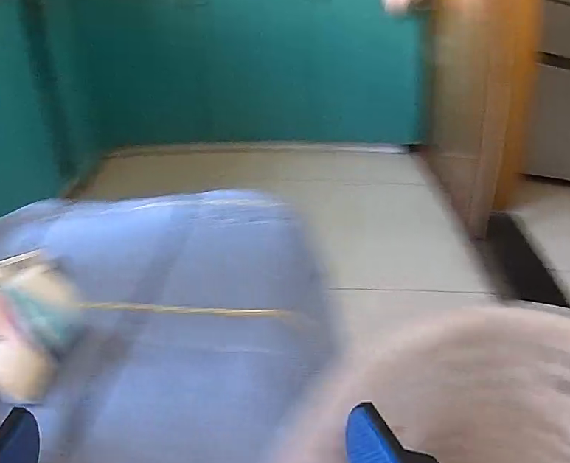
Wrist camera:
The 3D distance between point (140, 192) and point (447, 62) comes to one hundred twelve centimetres.
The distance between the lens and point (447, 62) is one hundred thirty-four centimetres.
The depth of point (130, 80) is one hundred fifty-nine centimetres.
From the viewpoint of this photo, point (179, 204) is forty-five centimetres away.
